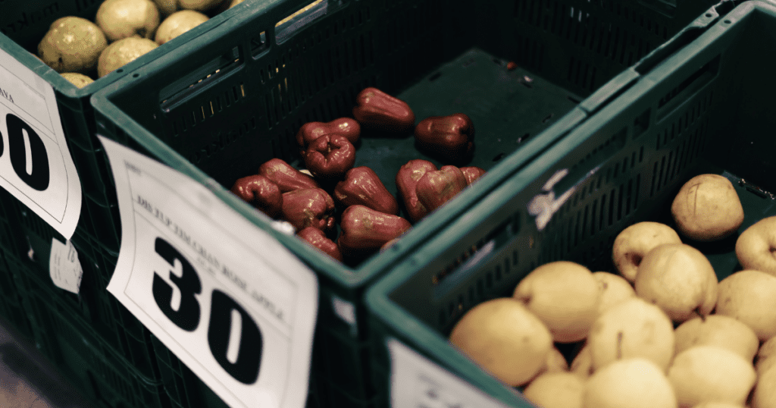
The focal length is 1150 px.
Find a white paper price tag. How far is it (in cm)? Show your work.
Pixel: (65, 265)
Opposite edges: (55, 238), (73, 292)
Apparent span = sqrt((73 - 55)^2 + (292 - 238)^2) = 57 px
Actual span: about 9.0 cm
Depth = focal length * actual span / apparent span = 1150 * 9.0 / 57 = 181.6 cm
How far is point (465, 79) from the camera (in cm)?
207.2
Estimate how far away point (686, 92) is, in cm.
161.8
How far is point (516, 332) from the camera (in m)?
1.361
